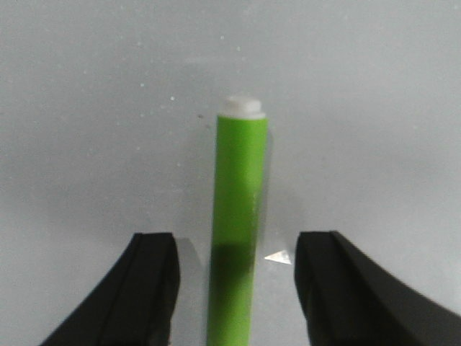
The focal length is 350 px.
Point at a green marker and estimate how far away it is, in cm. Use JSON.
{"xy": [242, 122], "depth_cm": 10.5}
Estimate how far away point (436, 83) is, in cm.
11.5
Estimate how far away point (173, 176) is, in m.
0.12
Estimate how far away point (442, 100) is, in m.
0.12
